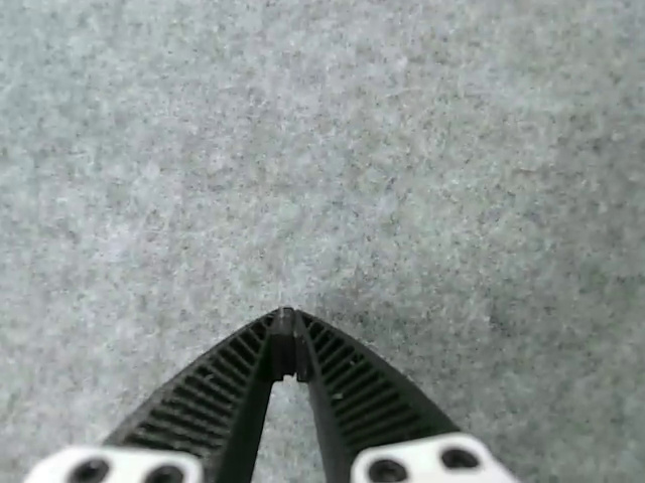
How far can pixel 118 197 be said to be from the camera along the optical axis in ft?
0.48

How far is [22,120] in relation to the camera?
0.511ft

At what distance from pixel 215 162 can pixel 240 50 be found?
0.120 ft

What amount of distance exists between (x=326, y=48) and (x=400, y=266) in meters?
0.07

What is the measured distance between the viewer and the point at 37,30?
159 mm

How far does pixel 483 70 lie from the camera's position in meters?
0.13

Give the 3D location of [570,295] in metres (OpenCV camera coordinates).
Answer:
(0.070, 0.016, 0.125)

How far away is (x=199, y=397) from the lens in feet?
0.30

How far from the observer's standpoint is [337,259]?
5.31 inches

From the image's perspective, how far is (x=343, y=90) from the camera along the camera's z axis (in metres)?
0.14

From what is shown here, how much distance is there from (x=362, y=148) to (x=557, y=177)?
0.179ft

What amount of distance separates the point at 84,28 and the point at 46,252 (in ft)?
0.25

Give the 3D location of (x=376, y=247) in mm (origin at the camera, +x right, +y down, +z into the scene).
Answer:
(19, 3, 133)

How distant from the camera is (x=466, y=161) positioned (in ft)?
0.43

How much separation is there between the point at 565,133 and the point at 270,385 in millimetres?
105

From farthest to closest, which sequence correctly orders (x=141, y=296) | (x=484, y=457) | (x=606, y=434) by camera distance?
(x=141, y=296) > (x=606, y=434) > (x=484, y=457)

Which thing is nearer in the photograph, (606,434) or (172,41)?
(606,434)

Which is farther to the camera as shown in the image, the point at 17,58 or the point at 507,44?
the point at 17,58

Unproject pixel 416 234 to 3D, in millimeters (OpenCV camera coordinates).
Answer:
(30, 0, 132)

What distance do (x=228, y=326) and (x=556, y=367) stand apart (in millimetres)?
92

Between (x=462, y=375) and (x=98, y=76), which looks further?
(x=98, y=76)

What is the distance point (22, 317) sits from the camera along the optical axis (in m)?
0.15

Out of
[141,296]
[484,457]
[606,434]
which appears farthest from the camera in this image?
[141,296]
